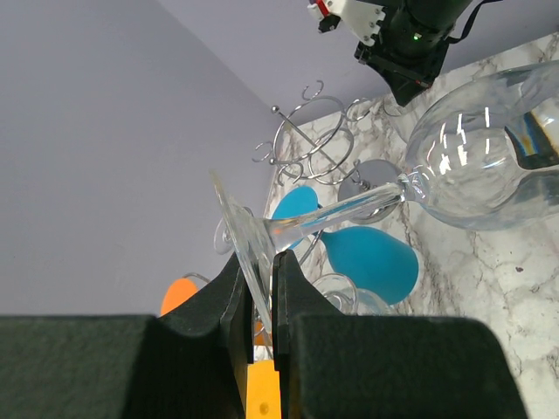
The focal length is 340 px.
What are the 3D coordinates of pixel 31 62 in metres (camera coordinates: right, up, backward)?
(-0.420, 0.254, -0.567)

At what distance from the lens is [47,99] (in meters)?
0.579

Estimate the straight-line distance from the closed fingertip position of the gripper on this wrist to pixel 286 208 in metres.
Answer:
0.226

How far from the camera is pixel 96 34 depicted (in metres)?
0.652

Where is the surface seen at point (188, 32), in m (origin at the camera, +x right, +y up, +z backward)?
(-0.228, 0.438, -0.821)

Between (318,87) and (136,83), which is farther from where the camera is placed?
(318,87)

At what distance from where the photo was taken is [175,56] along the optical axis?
2.583ft

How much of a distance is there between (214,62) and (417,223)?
63.3 cm

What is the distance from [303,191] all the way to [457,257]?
344 millimetres

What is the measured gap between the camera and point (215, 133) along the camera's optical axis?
85.3 cm

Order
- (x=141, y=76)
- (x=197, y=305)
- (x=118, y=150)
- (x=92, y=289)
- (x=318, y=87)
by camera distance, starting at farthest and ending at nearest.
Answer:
(x=318, y=87) → (x=141, y=76) → (x=118, y=150) → (x=92, y=289) → (x=197, y=305)

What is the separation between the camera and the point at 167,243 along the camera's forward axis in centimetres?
72.2

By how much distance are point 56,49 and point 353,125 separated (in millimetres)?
638

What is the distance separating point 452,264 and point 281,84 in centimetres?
63.4

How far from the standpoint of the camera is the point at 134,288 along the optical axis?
0.662m

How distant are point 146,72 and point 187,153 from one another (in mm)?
189

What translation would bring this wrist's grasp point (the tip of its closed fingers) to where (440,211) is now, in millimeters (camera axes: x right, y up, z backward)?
(74, 20, 5)

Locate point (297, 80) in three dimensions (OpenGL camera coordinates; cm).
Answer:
(4.0, 35.3, -90.4)

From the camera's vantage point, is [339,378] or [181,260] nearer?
[339,378]

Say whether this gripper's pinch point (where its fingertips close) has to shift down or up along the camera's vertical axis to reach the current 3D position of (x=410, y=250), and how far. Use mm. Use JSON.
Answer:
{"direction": "down", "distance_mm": 27}

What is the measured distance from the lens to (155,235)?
70.4 cm

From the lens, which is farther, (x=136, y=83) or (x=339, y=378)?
(x=136, y=83)

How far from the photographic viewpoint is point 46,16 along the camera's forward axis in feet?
1.931

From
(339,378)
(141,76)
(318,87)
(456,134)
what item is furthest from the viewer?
(318,87)

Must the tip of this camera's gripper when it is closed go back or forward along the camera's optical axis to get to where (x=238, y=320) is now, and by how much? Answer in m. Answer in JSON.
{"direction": "back", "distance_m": 0.076}

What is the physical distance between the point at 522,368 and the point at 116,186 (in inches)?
28.21

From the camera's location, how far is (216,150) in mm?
850
